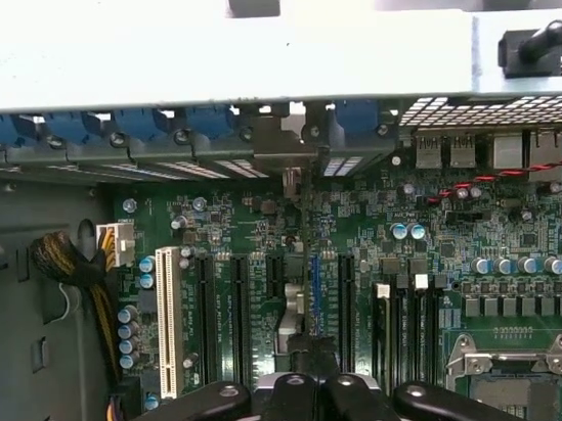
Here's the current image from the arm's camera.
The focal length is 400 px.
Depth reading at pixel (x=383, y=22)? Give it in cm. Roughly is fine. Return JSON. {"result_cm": 8}
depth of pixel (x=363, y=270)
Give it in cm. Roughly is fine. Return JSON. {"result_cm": 23}
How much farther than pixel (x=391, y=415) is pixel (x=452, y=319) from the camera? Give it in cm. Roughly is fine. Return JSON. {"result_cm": 14}
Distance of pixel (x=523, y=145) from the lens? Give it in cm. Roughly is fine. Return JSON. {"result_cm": 20}
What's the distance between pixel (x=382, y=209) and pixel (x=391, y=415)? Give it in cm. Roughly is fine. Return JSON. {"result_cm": 15}
